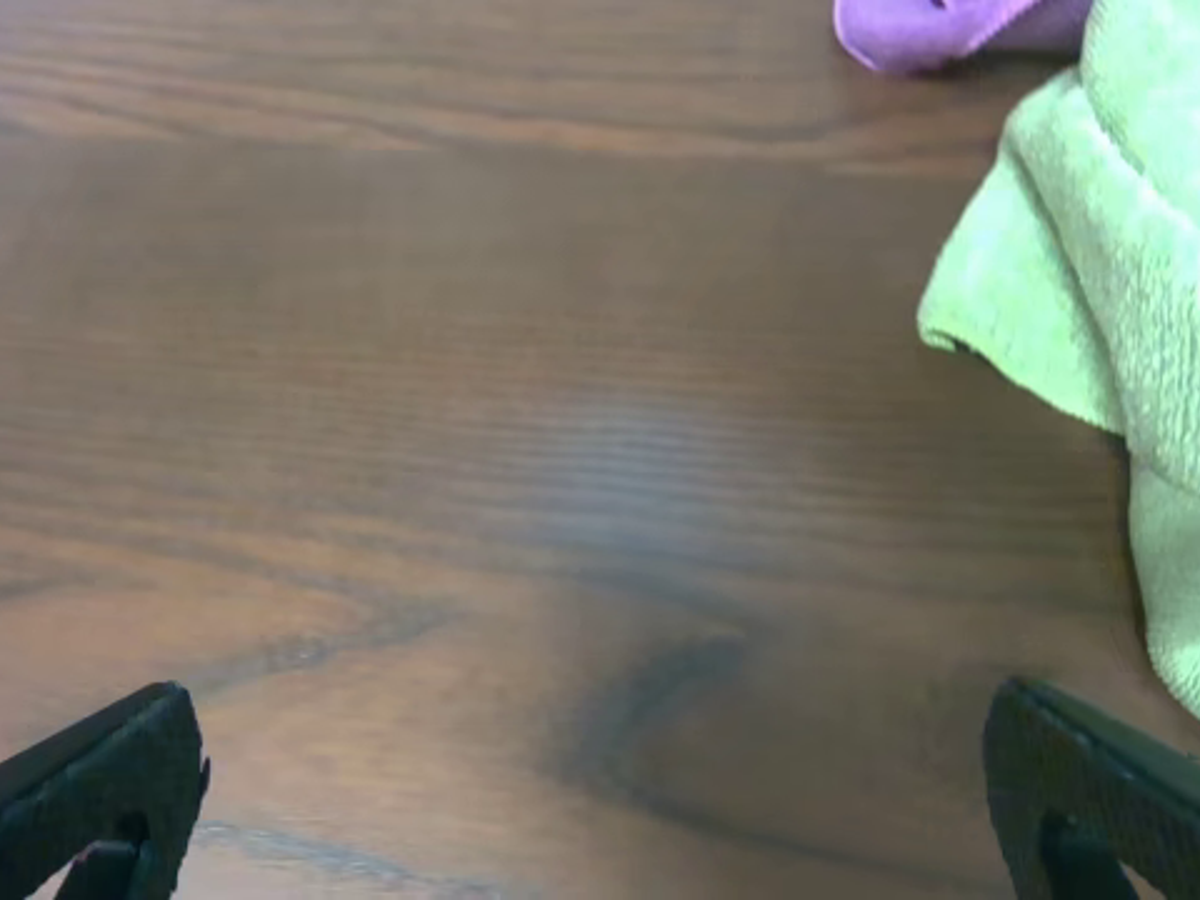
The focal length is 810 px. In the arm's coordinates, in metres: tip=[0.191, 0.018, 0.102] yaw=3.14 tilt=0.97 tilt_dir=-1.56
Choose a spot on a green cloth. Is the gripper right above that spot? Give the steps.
Green cloth: pixel (1163, 273)
Where the gripper would land: (591, 839)
Gap right in the image ≈ 0.142 m
Gap up in the image ≈ 0.120 m
Image right, in the arm's axes = (cos(yaw), sin(yaw)) = (cos(3.14), sin(3.14)) = (-1.000, 0.002)
Image up, in the arm's axes = (-sin(yaw), cos(yaw)) = (-0.002, -1.000)
Move = gap right × image right + gap up × image up = 0.142 × (-1.000, 0.002) + 0.120 × (-0.002, -1.000) = (-0.142, -0.120) m
Target = tip + move = (0.191, 0.018) + (-0.142, -0.120) = (0.049, -0.102) m
Distance to move = √((-0.142)² + (-0.120)²) = 0.186 m
Lined up (within 0.02 m)? 0.186 ≥ 0.02, so no
